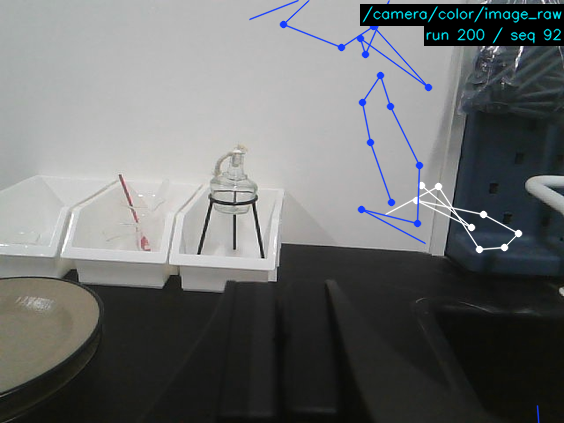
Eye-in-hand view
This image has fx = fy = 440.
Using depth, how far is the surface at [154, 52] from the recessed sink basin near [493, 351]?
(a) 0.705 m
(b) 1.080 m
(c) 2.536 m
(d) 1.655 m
(a)
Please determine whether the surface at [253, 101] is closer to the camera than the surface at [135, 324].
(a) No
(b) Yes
(a)
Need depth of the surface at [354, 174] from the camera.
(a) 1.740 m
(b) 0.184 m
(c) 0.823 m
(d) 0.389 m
(c)
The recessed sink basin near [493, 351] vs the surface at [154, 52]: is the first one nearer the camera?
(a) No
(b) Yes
(b)
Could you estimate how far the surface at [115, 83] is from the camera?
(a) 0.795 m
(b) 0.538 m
(a)
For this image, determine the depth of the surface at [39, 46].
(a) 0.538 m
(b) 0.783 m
(b)
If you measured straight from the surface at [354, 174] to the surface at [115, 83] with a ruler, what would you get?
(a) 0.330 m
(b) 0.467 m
(b)
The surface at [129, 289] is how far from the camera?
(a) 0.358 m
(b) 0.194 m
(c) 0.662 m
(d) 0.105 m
(c)
